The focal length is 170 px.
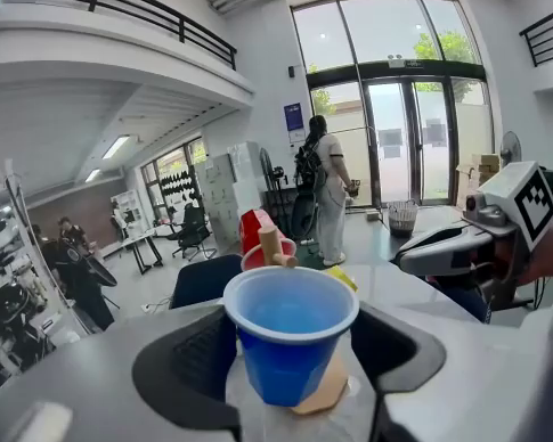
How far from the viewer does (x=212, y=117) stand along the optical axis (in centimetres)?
327.1

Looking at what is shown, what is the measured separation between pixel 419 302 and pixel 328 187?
132.8cm

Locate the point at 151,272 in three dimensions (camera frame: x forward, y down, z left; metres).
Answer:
(3.111, 1.060, 2.608)

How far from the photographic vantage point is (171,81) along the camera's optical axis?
146.8cm

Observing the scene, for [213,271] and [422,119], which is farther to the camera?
[422,119]

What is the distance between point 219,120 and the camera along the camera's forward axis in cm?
330.0

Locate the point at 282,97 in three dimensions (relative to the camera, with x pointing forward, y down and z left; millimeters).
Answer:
(2724, -2247, -62)

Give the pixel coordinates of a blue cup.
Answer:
(287, 332)

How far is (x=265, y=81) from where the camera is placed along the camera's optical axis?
106.74 inches

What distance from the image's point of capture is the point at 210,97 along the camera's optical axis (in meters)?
2.17

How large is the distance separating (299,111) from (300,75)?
67.2 cm

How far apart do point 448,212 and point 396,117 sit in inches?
78.17

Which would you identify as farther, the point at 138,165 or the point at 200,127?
the point at 138,165

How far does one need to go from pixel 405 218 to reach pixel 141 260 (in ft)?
16.36

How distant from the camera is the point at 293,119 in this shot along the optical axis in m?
2.79

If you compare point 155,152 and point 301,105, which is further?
point 155,152

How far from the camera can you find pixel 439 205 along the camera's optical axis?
2.54m

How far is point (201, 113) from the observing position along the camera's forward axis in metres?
3.30
